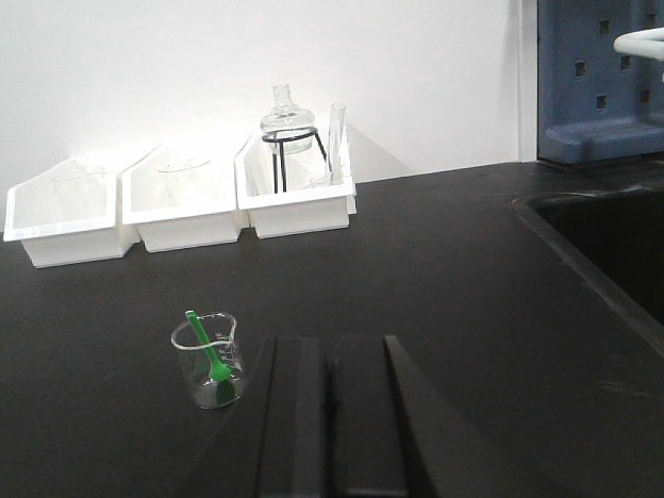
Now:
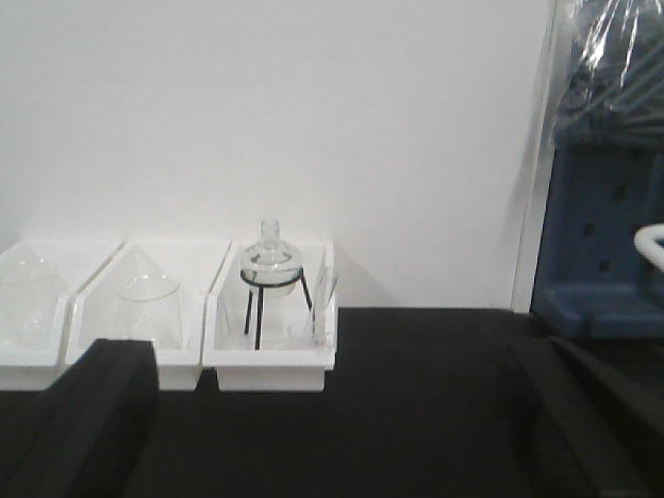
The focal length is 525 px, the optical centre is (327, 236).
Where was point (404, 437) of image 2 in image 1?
[423, 240]
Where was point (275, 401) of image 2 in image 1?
[307, 238]
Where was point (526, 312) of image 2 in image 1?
[533, 160]
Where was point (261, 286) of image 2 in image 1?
[280, 142]
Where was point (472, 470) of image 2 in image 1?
[485, 249]
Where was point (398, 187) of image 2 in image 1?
[396, 56]
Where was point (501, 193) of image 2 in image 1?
[493, 46]
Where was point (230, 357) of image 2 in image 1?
[262, 200]
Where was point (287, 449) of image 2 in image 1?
[321, 260]
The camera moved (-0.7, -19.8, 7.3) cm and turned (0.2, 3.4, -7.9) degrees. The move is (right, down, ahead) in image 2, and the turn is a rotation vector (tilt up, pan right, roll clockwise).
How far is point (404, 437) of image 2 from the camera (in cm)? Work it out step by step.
Match in image 1: (423, 240)
Lens distortion: small
Corrected for the turn = (423, 240) rotated by (-0.2, -3.4, 7.9) degrees = (390, 253)
Shift in y = 253 - 437 = -184 px
Pixels from centre = 253 - 236 = 17 px
Depth = (focal length * move down - pixels from centre * move ahead) / shift = (525 * (-19.8) - 17 * 7.3) / (-184) = (-10395 - 124.1) / (-184) = -10519.1 / (-184) = 57.2 cm
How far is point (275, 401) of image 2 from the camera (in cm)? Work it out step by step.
Match in image 1: (307, 238)
Lens distortion: small
Corrected for the turn = (307, 238) rotated by (-0.2, -3.4, 7.9) degrees = (276, 235)
Shift in y = 235 - 401 = -166 px
Pixels from centre = 235 - 236 = -1 px
Depth = (focal length * move down - pixels from centre * move ahead) / shift = (525 * (-19.8) - (-1) * 7.3) / (-166) = (-10395 - (-7.3)) / (-166) = -10387.7 / (-166) = 62.6 cm
